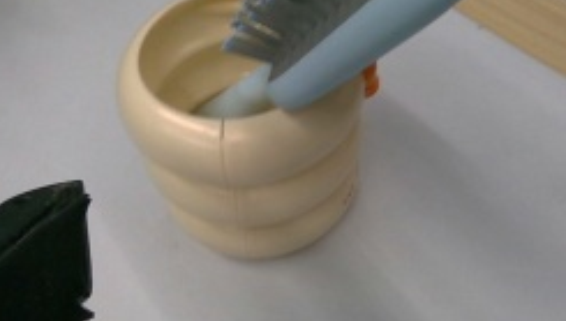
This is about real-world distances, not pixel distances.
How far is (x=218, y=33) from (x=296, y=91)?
0.309 ft

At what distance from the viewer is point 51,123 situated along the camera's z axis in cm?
31.5

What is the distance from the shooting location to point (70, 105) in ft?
1.059

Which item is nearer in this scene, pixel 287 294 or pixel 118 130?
pixel 287 294

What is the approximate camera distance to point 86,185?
285mm

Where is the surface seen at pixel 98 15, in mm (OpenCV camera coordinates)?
(-138, -109, 375)

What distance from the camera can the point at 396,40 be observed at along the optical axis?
0.120 meters

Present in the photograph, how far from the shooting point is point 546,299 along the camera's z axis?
23.0 cm

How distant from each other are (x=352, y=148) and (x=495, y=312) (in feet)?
0.332

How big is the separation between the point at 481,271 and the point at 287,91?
145 millimetres

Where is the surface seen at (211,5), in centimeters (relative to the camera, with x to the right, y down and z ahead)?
(-3.2, -7.0, 22.5)

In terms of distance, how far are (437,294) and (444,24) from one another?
0.626 ft

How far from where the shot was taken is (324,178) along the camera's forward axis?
0.677 feet

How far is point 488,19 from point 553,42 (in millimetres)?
48

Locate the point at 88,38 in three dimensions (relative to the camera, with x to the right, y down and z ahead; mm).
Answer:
(-140, -88, 360)

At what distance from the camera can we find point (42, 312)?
7.1 cm

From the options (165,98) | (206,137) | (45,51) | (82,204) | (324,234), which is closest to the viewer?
(82,204)

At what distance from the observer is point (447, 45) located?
329mm

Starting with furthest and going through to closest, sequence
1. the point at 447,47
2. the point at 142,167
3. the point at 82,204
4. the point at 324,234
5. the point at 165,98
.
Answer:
the point at 447,47 → the point at 142,167 → the point at 324,234 → the point at 165,98 → the point at 82,204

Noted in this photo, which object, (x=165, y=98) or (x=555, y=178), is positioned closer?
(x=165, y=98)

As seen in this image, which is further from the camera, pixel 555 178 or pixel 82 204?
pixel 555 178

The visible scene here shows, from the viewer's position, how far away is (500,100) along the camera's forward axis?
29.8cm

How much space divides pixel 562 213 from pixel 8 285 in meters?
0.260
